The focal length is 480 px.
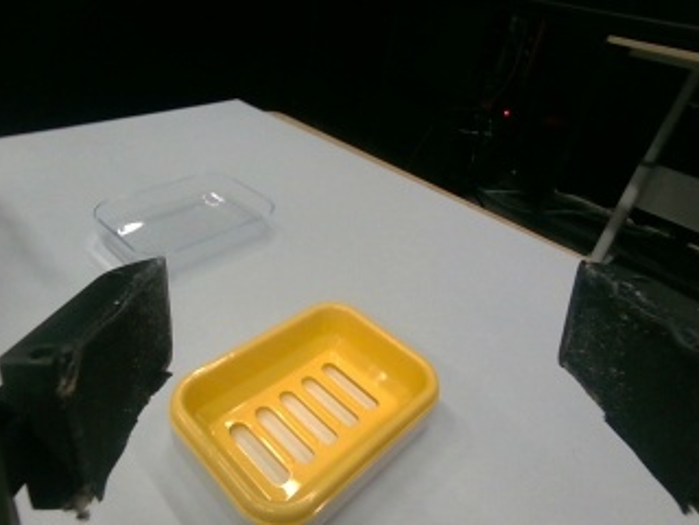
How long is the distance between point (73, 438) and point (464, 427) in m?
0.261

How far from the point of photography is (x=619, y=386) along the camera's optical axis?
8.3cm

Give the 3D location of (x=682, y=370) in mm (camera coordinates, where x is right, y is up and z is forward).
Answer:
(47, -15, 71)

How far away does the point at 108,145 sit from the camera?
533mm

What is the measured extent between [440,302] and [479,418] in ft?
0.362

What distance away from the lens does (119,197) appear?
0.415m

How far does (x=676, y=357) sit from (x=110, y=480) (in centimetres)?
24.2

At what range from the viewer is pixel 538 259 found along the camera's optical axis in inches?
18.28

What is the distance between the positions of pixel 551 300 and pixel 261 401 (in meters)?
0.268

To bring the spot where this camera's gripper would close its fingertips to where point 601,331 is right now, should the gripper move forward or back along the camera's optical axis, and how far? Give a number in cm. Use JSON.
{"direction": "back", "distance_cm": 2.7}

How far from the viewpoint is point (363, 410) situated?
0.272 metres

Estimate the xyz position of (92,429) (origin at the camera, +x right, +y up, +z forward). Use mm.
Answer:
(-36, -23, 63)

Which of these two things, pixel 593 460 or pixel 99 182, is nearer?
pixel 593 460

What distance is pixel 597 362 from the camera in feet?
0.286

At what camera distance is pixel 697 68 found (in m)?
1.145

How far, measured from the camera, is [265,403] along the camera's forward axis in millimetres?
260

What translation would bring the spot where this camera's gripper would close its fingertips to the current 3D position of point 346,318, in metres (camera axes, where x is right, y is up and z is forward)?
(-0.004, -0.029, 0.188)

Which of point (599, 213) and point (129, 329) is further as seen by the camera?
point (599, 213)

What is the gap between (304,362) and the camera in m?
0.288

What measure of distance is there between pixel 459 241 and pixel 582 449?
0.227m

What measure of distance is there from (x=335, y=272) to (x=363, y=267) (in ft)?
0.089

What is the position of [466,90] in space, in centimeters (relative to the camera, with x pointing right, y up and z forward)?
(43.3, 64.1, 180.2)

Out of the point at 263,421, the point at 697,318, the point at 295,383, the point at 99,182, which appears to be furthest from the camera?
the point at 99,182

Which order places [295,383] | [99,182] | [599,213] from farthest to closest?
1. [599,213]
2. [99,182]
3. [295,383]

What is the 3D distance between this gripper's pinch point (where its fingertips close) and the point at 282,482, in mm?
156

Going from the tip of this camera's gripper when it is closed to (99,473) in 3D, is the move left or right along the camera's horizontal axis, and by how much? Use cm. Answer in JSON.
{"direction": "left", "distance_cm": 3.7}

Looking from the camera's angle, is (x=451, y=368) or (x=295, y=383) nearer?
(x=295, y=383)
